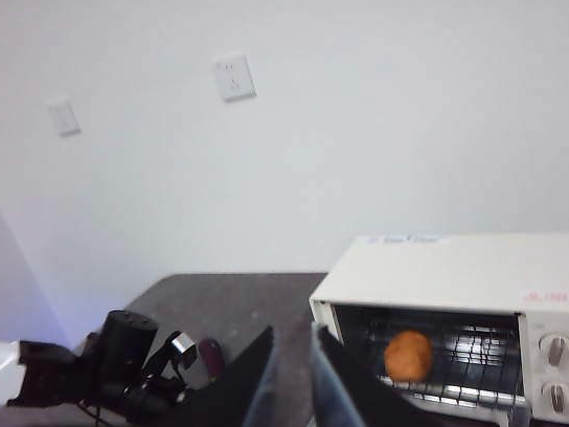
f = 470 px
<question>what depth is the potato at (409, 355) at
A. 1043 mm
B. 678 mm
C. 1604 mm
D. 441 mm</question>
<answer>B. 678 mm</answer>
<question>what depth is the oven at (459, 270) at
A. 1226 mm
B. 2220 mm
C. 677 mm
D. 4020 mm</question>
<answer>C. 677 mm</answer>
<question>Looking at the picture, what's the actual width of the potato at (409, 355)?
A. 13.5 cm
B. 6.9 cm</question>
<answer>B. 6.9 cm</answer>
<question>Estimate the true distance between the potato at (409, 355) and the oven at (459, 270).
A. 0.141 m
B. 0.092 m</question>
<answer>A. 0.141 m</answer>
